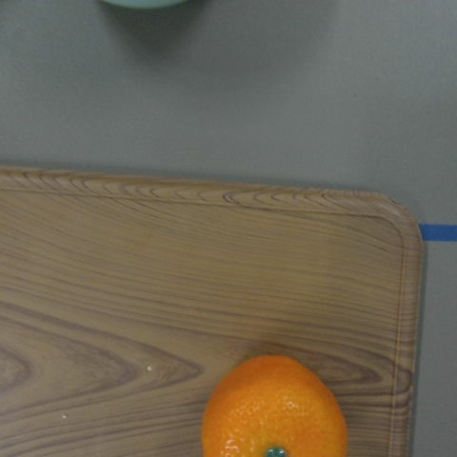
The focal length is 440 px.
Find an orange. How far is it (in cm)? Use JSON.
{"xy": [269, 408], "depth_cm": 20.1}
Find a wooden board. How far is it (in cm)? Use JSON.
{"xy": [103, 297], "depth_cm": 25.1}
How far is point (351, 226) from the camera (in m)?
0.250
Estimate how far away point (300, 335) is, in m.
0.250
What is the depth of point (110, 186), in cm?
25.2
